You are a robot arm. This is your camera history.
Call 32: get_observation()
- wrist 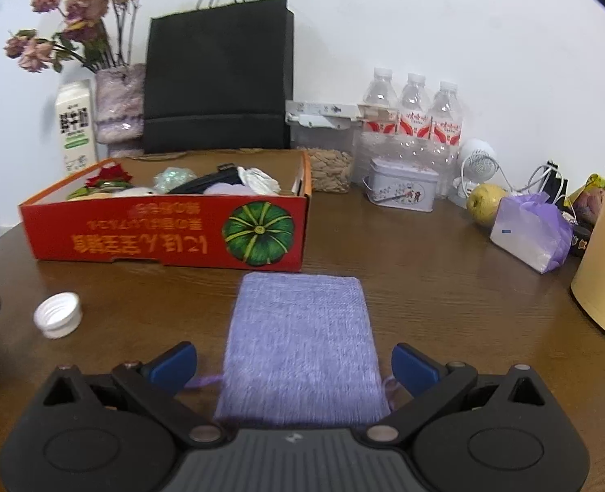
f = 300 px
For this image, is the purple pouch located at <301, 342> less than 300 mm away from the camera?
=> Yes
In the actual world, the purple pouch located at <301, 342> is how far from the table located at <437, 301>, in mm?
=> 130 mm
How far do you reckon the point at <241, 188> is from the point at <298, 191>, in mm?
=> 98 mm
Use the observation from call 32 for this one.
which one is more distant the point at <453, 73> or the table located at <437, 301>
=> The point at <453, 73>
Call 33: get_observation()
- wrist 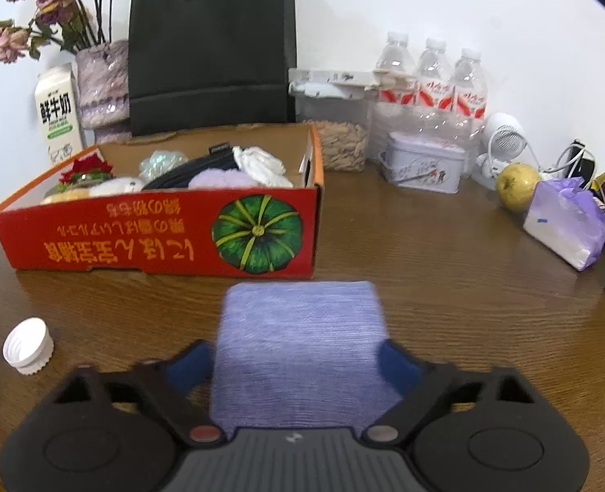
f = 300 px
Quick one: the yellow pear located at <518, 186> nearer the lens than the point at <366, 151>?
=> Yes
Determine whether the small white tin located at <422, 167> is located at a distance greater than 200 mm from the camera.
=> Yes
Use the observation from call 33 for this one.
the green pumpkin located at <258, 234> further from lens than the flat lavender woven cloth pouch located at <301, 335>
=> Yes
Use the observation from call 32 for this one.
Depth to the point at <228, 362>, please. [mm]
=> 161 mm
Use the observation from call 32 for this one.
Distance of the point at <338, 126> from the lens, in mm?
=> 420 mm
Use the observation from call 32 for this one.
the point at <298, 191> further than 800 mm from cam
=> No
